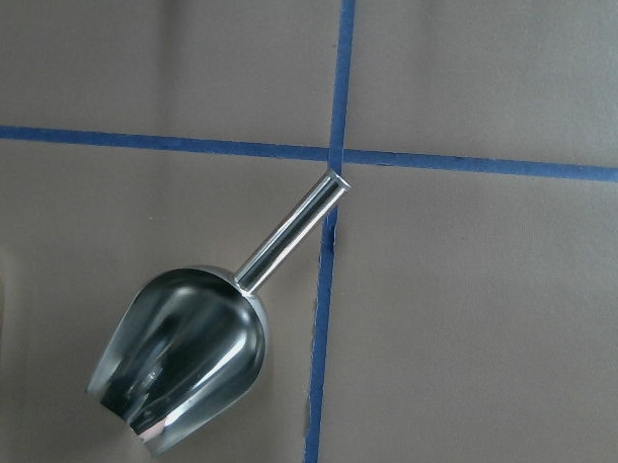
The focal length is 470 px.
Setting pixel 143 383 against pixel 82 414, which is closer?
pixel 143 383

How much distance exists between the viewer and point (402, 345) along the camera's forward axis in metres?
0.34

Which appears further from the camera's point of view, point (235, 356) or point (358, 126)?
point (358, 126)

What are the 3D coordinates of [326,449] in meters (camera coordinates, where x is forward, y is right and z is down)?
(0.344, 0.013, 0.160)

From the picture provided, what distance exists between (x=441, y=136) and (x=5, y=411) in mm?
387

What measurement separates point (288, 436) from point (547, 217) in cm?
24.6

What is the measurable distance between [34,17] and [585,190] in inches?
16.87

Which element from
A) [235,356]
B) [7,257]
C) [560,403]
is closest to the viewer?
[235,356]

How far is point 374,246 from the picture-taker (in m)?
0.34

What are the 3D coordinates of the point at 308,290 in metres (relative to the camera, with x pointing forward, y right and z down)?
(0.345, 0.000, 0.043)

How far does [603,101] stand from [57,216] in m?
0.41

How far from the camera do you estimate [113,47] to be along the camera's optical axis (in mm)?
352

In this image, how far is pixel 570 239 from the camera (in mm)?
334

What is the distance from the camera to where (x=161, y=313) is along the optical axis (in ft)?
1.03

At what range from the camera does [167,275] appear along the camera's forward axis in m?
0.31

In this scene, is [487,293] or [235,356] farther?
[487,293]

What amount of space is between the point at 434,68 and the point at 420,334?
0.636 ft

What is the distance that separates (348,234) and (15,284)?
0.835 feet

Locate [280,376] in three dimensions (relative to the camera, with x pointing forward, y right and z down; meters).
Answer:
(0.346, -0.021, 0.107)

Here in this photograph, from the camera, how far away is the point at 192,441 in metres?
0.35

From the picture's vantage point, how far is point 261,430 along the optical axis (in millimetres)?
346

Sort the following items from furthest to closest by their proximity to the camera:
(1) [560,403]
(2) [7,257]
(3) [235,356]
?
(2) [7,257] → (1) [560,403] → (3) [235,356]

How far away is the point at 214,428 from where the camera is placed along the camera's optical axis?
1.143ft
